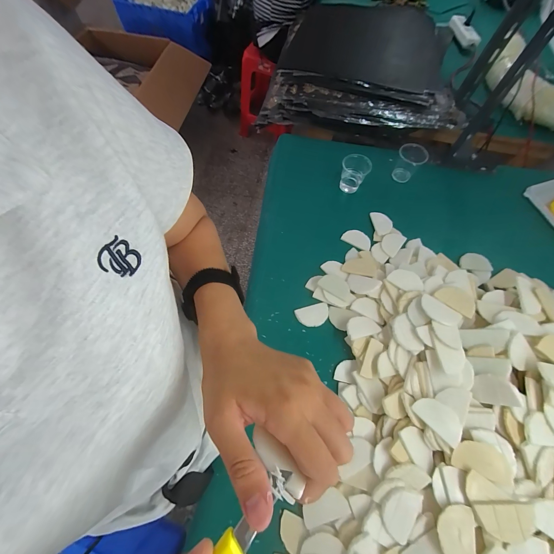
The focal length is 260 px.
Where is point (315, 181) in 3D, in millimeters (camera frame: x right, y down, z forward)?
(98, -241, 663)

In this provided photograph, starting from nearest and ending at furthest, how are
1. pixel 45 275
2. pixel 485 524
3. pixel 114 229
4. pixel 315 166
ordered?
pixel 45 275, pixel 114 229, pixel 485 524, pixel 315 166

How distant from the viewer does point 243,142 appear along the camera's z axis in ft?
5.697

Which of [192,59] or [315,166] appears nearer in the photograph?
[315,166]

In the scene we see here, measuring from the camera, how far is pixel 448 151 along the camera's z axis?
0.691 meters

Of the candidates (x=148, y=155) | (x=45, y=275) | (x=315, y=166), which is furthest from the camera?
(x=315, y=166)

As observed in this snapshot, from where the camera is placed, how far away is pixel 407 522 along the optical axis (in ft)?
1.187

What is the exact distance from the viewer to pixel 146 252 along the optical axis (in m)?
0.164

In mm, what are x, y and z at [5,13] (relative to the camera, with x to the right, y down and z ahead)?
(-106, -103, 103)

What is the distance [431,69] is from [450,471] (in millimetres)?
1063

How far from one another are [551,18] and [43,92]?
76.3cm

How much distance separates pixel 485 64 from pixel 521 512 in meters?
0.925

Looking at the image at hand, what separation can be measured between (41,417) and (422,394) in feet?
1.556

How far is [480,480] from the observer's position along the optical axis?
36.1 cm

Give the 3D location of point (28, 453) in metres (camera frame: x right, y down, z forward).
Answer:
(-0.126, 0.089, 0.133)

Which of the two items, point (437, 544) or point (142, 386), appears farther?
point (437, 544)

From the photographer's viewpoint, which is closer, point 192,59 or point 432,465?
point 432,465

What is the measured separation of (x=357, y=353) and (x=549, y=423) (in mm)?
267

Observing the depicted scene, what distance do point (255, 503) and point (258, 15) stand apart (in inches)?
70.44

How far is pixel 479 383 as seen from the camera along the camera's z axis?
1.349 feet

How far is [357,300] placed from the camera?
529 millimetres

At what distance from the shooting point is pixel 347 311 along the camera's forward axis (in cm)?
52.5

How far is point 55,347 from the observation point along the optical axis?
130 millimetres
